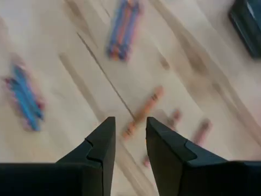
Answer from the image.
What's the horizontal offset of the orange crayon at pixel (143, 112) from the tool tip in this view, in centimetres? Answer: right by 2.7 cm
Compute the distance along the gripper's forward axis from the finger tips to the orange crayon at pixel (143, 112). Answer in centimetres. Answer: about 14.0 cm
